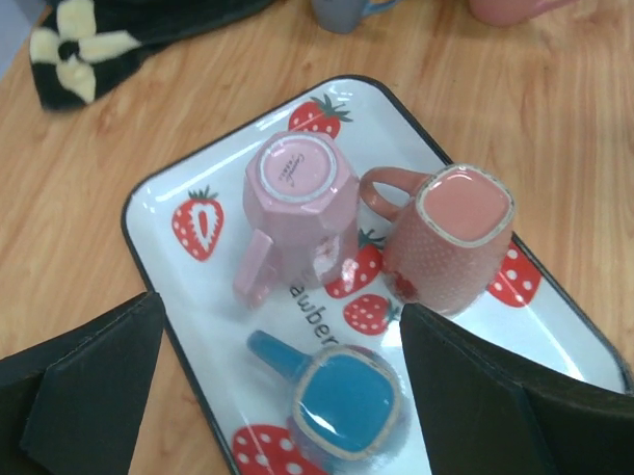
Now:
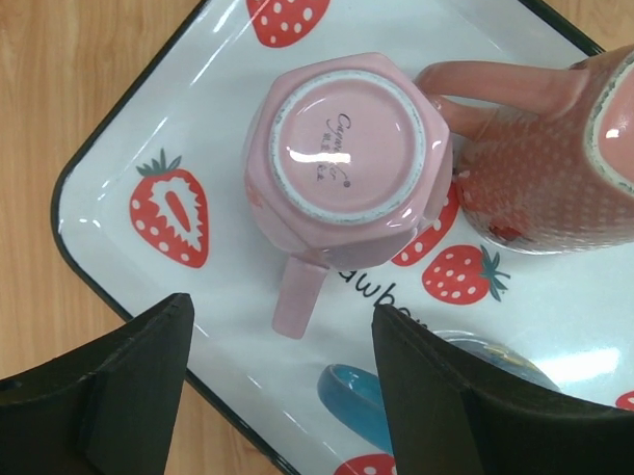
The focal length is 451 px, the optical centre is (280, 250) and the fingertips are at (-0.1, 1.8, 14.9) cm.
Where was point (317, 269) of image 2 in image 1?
[267, 238]
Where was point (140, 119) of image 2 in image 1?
[201, 164]
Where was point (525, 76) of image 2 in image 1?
[405, 173]
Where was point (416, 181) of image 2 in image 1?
[325, 192]
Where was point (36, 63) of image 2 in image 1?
[155, 123]
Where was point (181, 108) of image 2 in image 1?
[227, 165]
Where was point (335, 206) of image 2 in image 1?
[282, 191]
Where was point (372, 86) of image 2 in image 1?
[318, 146]
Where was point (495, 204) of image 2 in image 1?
[397, 265]
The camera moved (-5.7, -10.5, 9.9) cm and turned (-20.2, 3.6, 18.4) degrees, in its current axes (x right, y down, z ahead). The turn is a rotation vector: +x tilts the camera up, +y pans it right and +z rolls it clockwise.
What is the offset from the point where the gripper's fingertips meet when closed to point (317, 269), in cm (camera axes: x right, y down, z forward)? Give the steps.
Match in image 1: (267, 238)
Lens distortion: small
With the camera's turn undone = (267, 238) rotated by (20.2, -3.6, -18.4) degrees = (206, 83)
Shift in y = 83 − 269 = -186 px
Pixels from centre = 83 − 250 = -167 px
Depth = (focal length × move down − pixels from centre × move ahead) ÷ shift = (451 × (-10.5) − (-167) × 9.9) ÷ (-186) = (-4735.5 − (-1653.3)) ÷ (-186) = -3082.2 ÷ (-186) = 16.6 cm
Right of the camera = (x − centre x) × depth ÷ focal length = (317 − 280) × 16.6 ÷ 451 = 1.4 cm
Down from the camera = (y − centre y) × depth ÷ focal length = (269 − 250) × 16.6 ÷ 451 = 0.7 cm
From the fingertips = (right, down, depth) − fingertips = (1.4, 0.7, 16.6) − (-0.1, 1.8, 14.9) = (1.5, -1.1, 1.7) cm
Would the fingertips close on that exact spot? no
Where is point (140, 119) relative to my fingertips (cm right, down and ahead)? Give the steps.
Match in image 1: (201, 164)
Lens distortion: small
With the camera's turn undone = (201, 164) rotated by (20.2, -3.6, -18.4) degrees = (104, 20)
Shift in y = 20 − 119 = -99 px
Pixels from centre = 20 − 250 = -230 px
Depth = (focal length × move down − pixels from centre × move ahead) ÷ shift = (451 × (-10.5) − (-230) × 9.9) ÷ (-99) = (-4735.5 − (-2277)) ÷ (-99) = -2458.5 ÷ (-99) = 24.8 cm
Right of the camera = (x − centre x) × depth ÷ focal length = (140 − 280) × 24.8 ÷ 451 = -7.7 cm
Down from the camera = (y − centre y) × depth ÷ focal length = (119 − 250) × 24.8 ÷ 451 = -7.2 cm
From the fingertips = (right, down, depth) − fingertips = (-7.7, -7.2, 24.8) − (-0.1, 1.8, 14.9) = (-7.6, -9.0, 9.9) cm
Would the fingertips close on that exact spot? no
